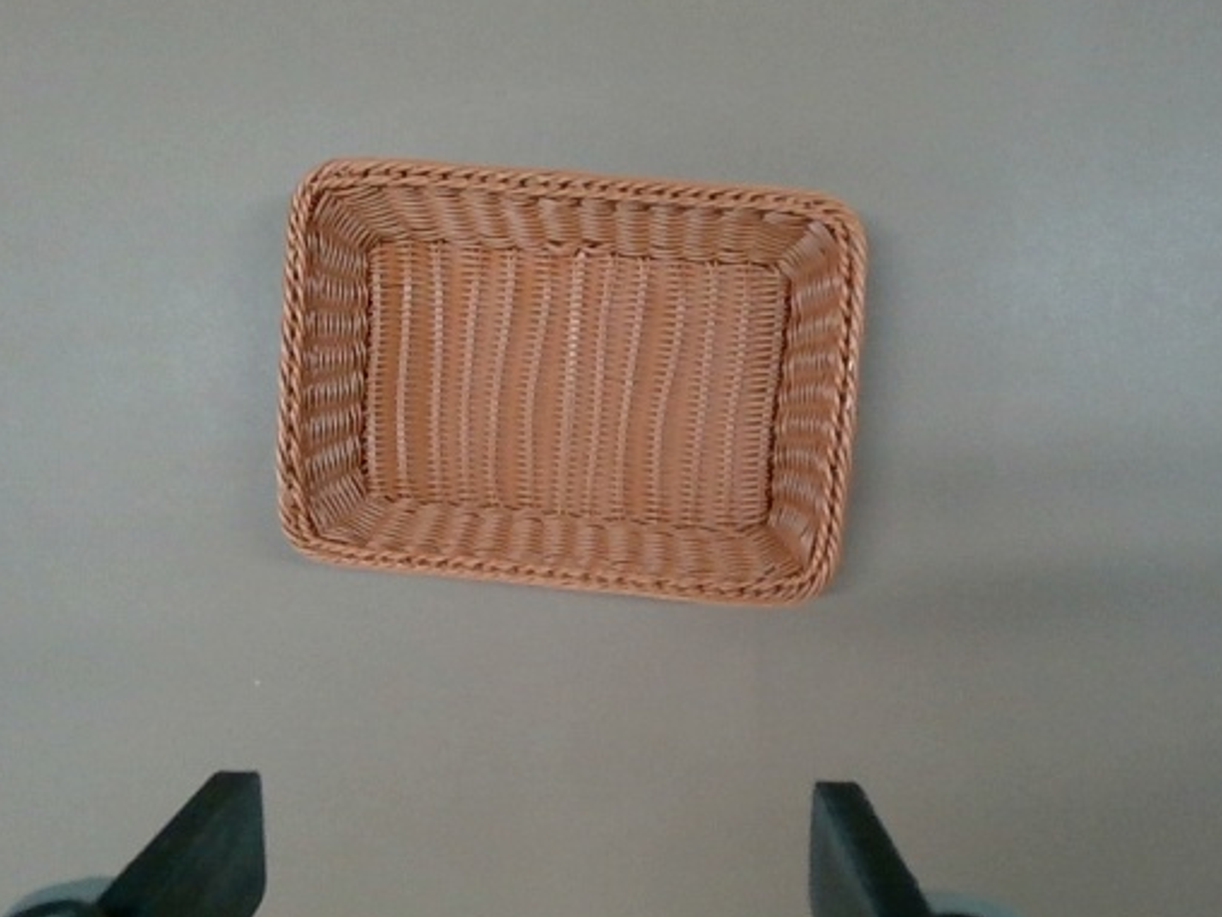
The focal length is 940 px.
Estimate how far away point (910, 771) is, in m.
0.631
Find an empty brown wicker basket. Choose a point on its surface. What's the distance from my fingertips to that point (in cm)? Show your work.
Where the fingertips would meet: at (538, 832), depth ≈ 16.4 cm
Empty brown wicker basket: at (578, 186), depth ≈ 54.9 cm
Forward = object depth - fingertip depth = 54.9 - 16.4 = 38.5 cm
Right of the fingertips ≈ 0.0 cm
Down from the fingertips ≈ -23.5 cm
Distance = √(forward² + right² + down²) = √(38.5² + 0.0² + (-23.5)²) = 45.1 cm
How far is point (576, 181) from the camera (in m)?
0.548
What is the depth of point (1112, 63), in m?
0.579
